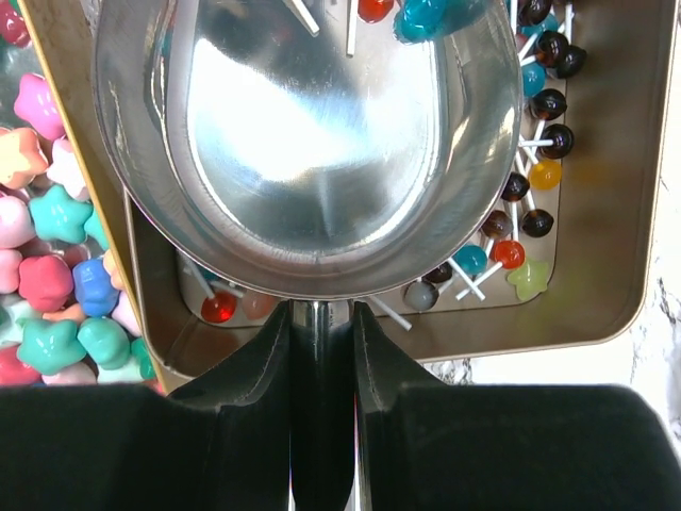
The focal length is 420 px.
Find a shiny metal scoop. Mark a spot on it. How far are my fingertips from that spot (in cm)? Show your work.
Where the fingertips would meet: at (326, 313), depth ≈ 14.9 cm
Shiny metal scoop: at (313, 172), depth ≈ 13.8 cm
Ahead = object depth − fingertip depth = 13.8 − 14.9 = -1.1 cm
Right of the fingertips ≈ -0.4 cm
Down from the fingertips ≈ -4.8 cm
Total distance = √(ahead² + right² + down²) = √((-1.1)² + (-0.4)² + (-4.8)²) = 4.9 cm
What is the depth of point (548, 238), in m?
0.205
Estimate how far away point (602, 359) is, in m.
0.231
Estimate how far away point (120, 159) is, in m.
0.113
